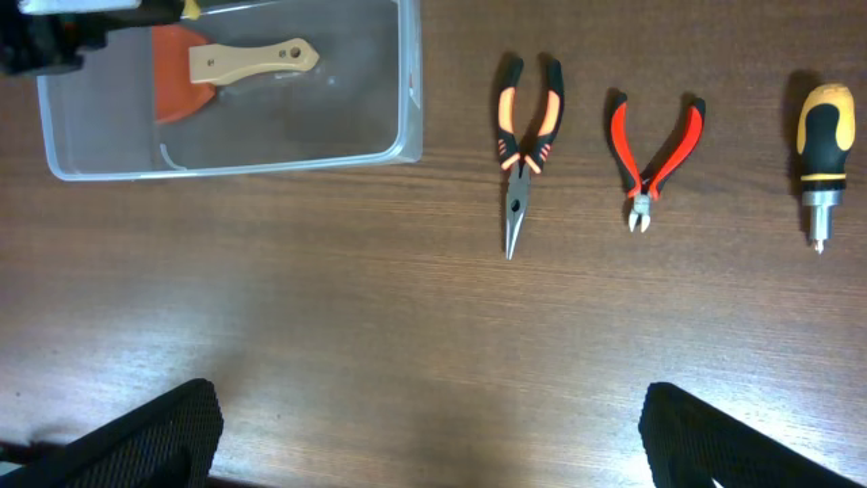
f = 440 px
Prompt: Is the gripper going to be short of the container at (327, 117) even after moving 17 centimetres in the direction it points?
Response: yes

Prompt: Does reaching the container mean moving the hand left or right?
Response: left

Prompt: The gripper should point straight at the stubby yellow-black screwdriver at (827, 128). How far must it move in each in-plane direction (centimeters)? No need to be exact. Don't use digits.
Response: right twenty-eight centimetres / up two centimetres

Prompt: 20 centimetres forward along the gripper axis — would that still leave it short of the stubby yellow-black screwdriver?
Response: yes

